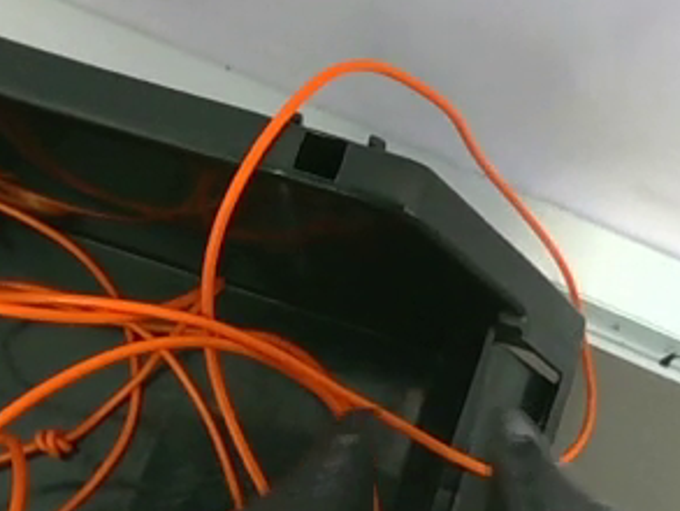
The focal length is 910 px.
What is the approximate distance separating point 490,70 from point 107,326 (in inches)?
4.15

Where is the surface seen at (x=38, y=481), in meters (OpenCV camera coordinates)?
(-0.068, 0.051, 0.207)

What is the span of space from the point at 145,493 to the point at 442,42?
0.391ft

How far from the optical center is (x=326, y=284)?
0.622ft

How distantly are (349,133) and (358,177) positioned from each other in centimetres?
10.4

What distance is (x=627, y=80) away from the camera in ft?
0.58

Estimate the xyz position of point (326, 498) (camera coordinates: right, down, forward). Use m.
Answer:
(-0.002, 0.028, 0.102)

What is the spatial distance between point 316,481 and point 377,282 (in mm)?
74

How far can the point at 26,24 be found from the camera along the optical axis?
0.847 feet

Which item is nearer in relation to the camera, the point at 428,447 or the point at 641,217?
the point at 428,447

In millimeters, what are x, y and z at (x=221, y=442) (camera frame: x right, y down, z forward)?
(-26, 42, 205)

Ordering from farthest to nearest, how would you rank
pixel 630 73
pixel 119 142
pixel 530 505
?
pixel 630 73 > pixel 119 142 > pixel 530 505

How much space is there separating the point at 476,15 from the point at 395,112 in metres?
0.05

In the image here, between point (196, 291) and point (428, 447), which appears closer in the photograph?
point (428, 447)

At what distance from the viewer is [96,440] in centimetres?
20.9

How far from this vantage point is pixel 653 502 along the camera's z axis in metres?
0.20

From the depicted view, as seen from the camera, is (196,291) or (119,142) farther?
(196,291)

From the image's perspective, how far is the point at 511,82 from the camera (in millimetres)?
198

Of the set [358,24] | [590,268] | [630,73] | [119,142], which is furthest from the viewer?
[590,268]

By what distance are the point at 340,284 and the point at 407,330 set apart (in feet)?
0.07

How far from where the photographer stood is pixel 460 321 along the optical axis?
18.3 cm

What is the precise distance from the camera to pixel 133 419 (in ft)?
0.68

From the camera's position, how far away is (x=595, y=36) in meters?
0.17
